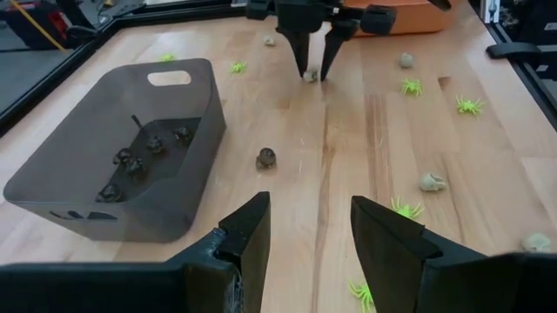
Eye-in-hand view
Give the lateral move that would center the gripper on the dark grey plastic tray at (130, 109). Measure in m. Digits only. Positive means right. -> -0.206
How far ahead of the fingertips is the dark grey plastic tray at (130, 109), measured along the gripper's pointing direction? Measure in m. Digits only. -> 0.268
